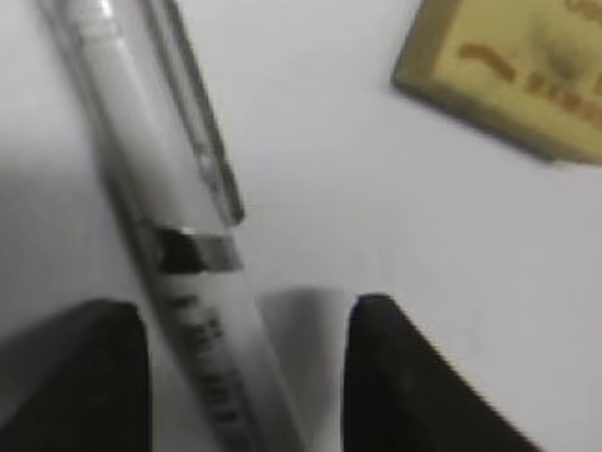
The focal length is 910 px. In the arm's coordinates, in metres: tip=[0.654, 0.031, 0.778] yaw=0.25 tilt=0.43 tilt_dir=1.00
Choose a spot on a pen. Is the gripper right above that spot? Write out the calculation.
Pen: at (147, 127)
Where the gripper would land: (249, 375)
Offset right in the image ~ -0.012 m
Offset up in the image ~ 0.033 m
Image right, in the arm's axes = (cos(yaw), sin(yaw)) = (cos(0.25), sin(0.25)) = (0.969, 0.247)
Image up, in the arm's axes = (-sin(yaw), cos(yaw)) = (-0.247, 0.969)
Move = offset right * image right + offset up * image up = -0.012 * (0.969, 0.247) + 0.033 * (-0.247, 0.969) = (-0.020, 0.029) m
New position = tip + move = (0.654, 0.031) + (-0.020, 0.029) = (0.634, 0.060) m
Length of the move = sqrt((-0.020)**2 + 0.029**2) = 0.035 m
Lined up (within 0.02 m)? 0.035 >= 0.02, so no
